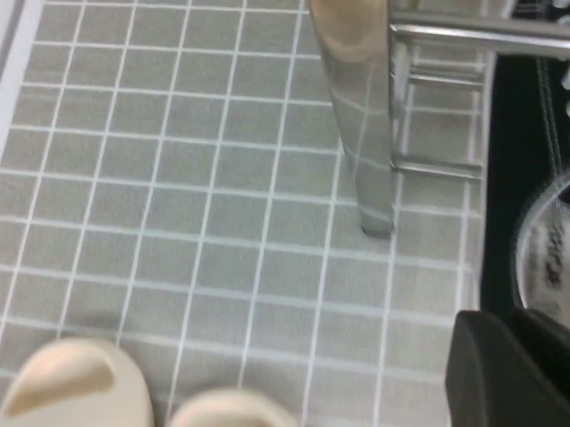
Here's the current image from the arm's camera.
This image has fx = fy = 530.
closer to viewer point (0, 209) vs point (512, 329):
Point (512, 329)
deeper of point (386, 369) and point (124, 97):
Point (124, 97)
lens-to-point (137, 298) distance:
40 cm
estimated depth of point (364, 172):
30 cm
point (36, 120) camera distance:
46 cm
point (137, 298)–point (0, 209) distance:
14 cm
